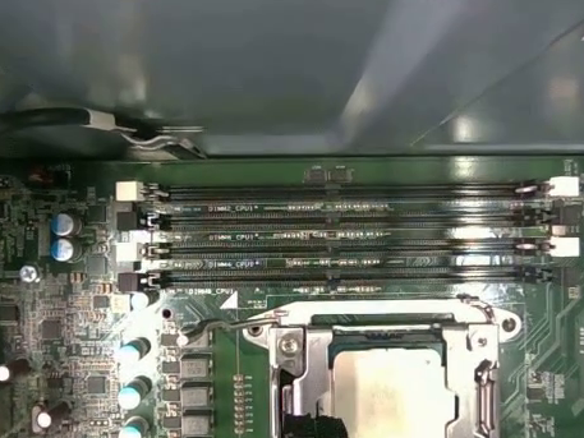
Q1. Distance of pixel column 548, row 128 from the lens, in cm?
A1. About 15.9cm.

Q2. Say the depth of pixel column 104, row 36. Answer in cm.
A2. About 9.3cm.

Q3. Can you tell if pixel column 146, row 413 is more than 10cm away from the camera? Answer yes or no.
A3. Yes.

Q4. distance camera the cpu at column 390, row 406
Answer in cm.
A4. About 17.9cm.

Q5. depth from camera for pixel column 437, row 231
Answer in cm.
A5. About 18.9cm.

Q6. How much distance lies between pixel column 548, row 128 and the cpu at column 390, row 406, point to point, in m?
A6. About 0.107m.

